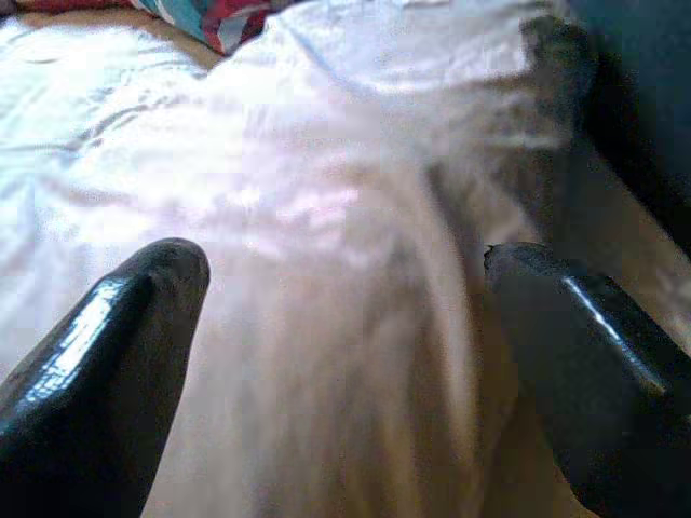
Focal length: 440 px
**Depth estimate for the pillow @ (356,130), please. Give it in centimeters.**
28.7 cm

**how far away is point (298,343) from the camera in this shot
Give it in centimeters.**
17.7 cm

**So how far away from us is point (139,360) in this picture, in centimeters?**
6.7 cm

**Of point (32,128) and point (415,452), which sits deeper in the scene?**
point (32,128)

